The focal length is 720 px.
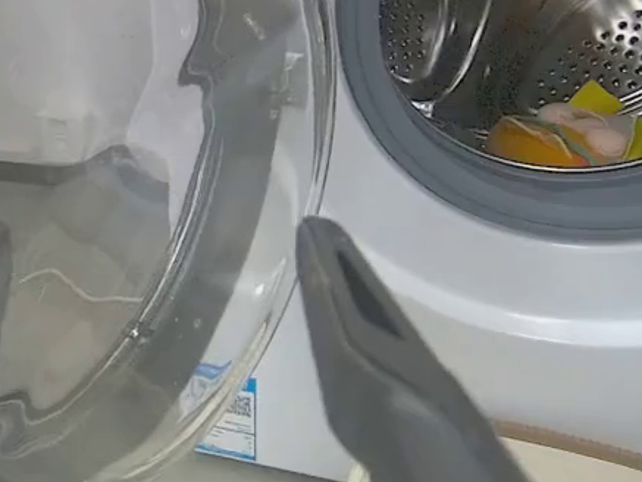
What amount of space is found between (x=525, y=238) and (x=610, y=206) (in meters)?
0.06

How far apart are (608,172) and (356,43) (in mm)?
212

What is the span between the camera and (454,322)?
597 mm

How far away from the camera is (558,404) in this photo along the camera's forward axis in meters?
0.62

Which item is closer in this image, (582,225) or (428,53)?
(582,225)

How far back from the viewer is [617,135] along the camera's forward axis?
74.9cm

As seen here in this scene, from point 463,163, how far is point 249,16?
288 millimetres

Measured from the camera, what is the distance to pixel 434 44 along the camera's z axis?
881 millimetres

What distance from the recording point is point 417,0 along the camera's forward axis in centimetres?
84.9

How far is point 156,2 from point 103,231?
97 millimetres

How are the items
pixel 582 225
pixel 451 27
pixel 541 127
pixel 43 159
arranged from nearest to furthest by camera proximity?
pixel 43 159, pixel 582 225, pixel 541 127, pixel 451 27

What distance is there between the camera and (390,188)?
56.5 cm

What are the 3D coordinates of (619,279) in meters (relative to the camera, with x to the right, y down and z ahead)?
(0.211, 0.027, 0.575)

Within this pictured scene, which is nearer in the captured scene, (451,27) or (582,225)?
(582,225)

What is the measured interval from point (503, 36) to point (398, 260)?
40.5 centimetres

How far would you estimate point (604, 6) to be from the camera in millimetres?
829

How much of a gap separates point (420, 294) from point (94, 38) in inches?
15.23

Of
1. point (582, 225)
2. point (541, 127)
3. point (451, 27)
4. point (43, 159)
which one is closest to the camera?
point (43, 159)

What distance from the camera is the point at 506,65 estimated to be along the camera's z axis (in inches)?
35.11

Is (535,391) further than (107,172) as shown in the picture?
Yes

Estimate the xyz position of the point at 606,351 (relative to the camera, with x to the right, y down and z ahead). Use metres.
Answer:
(0.206, 0.081, 0.589)

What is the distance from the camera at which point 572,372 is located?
60.3cm

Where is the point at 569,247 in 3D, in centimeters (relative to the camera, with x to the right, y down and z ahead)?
(17.6, 0.4, 56.9)
